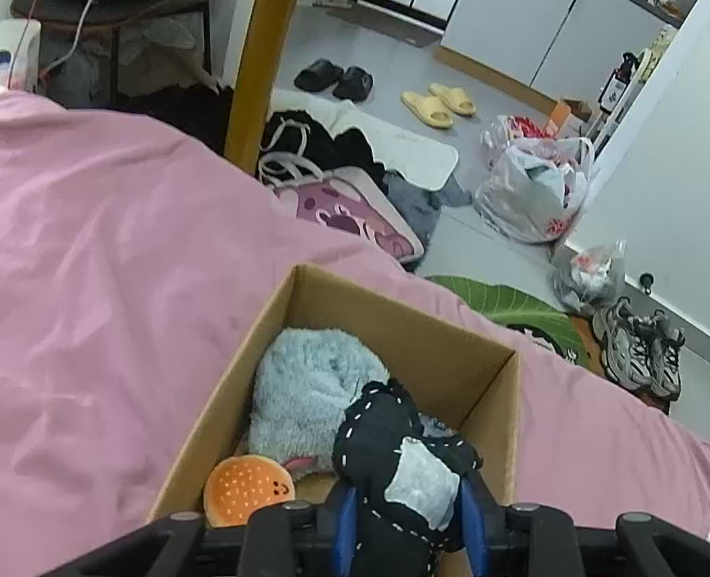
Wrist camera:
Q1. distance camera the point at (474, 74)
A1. The depth is 2244 mm.

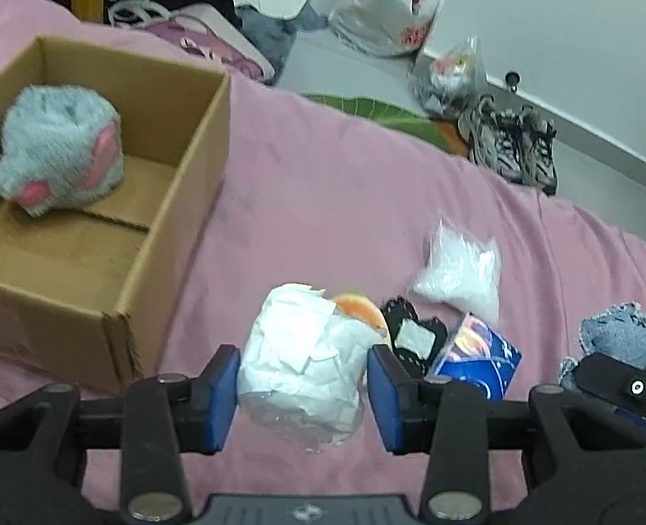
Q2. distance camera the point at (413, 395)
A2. The depth is 107 mm.

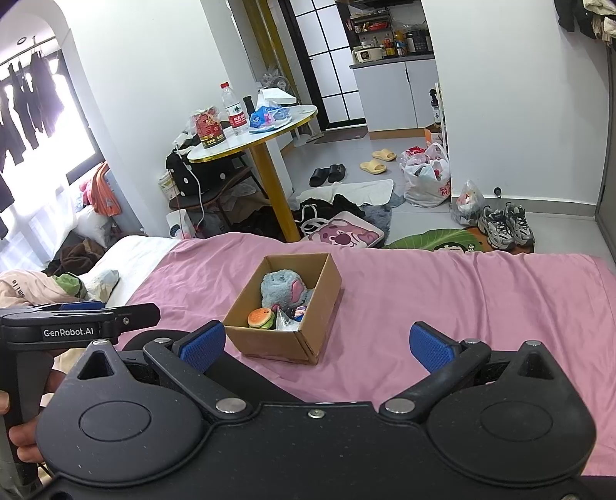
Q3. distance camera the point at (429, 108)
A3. The depth is 2102 mm.

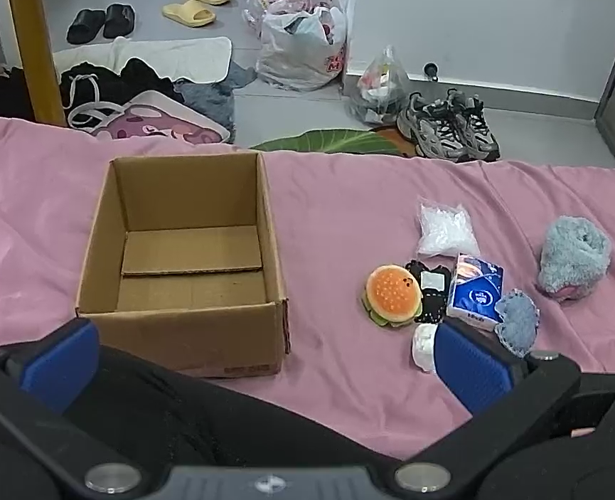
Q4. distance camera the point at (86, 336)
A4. The depth is 123 mm.

